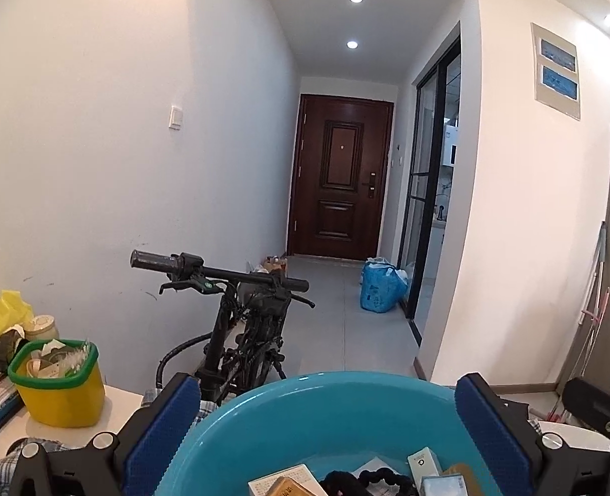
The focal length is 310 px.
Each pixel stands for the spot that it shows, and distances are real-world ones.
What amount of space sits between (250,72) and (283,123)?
1.258 m

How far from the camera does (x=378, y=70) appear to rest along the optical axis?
3137 millimetres

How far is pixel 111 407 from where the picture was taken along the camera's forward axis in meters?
0.332

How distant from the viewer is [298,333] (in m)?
2.132

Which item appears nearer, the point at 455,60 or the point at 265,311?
the point at 265,311

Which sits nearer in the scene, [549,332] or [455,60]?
[549,332]

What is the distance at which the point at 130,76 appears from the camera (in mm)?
740

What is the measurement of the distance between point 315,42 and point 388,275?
2.386m

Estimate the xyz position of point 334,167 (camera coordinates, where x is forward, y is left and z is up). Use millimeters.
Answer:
(3888, -371, 1052)

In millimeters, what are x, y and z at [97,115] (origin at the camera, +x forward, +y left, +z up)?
(653, 577, 384)

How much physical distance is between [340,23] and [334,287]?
254.1 centimetres

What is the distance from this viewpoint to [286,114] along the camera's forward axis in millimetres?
3105

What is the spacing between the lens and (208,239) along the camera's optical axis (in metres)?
1.603

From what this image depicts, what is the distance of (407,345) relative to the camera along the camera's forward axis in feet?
6.622

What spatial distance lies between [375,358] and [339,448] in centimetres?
167.9

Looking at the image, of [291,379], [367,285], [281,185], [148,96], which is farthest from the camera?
[281,185]

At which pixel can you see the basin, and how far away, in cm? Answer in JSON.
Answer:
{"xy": [329, 413], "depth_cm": 30.1}

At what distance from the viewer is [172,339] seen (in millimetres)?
1234
